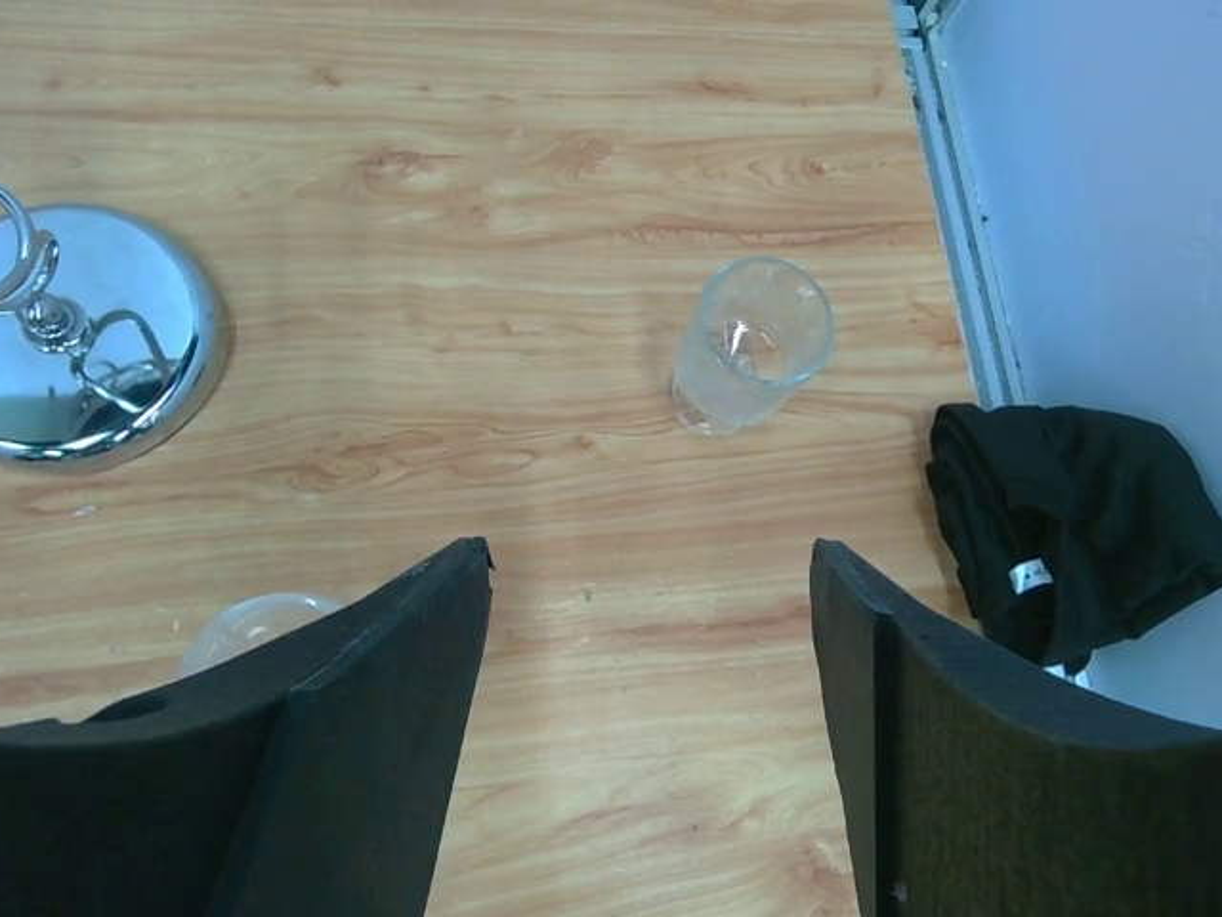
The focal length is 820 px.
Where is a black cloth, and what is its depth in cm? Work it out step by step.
Location: (1081, 526)
Edge pixels: (1012, 406), (1135, 639)
Size in pixels = sqrt((1135 - 1012)^2 + (639 - 406)^2) = 263 px
Real size: about 15.1 cm
Distance from the camera = focal length * real size / size in pixels = 820 * 15.1 / 263 = 47.1 cm
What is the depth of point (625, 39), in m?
0.554
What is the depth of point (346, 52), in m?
0.509
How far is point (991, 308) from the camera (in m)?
0.597
